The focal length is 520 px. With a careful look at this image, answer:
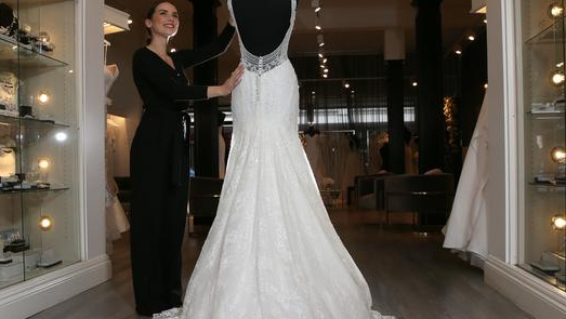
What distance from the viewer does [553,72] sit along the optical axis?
302cm

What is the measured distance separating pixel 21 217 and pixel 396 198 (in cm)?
520

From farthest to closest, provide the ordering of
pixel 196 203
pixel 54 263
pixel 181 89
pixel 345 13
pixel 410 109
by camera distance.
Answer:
pixel 410 109
pixel 345 13
pixel 196 203
pixel 54 263
pixel 181 89

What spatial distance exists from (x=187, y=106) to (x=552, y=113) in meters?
2.11

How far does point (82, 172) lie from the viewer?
3.71 m

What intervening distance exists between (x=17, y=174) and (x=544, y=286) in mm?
3136

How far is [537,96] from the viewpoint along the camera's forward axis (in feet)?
10.4

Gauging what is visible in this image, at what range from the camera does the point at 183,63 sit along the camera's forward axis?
123 inches

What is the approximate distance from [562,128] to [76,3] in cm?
329

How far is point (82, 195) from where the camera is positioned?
146 inches

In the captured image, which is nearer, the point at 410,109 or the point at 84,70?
the point at 84,70

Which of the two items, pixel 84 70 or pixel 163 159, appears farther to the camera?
pixel 84 70

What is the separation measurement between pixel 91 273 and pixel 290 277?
2.10 m

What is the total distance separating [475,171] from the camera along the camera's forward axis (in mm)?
4285

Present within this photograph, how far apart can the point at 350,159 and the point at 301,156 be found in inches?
463

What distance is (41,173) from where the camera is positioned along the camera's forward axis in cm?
348

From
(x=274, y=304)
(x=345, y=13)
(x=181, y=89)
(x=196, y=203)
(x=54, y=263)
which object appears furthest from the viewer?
(x=345, y=13)

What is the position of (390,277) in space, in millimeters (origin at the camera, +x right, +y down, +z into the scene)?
(809, 892, 3984)

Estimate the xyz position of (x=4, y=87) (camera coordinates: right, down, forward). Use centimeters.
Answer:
(-168, -44, 311)

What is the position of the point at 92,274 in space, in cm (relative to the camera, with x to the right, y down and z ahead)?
(-137, 82, 372)

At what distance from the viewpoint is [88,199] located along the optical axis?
3.74 m

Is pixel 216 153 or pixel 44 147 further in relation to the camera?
pixel 216 153

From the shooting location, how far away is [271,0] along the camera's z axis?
239 cm
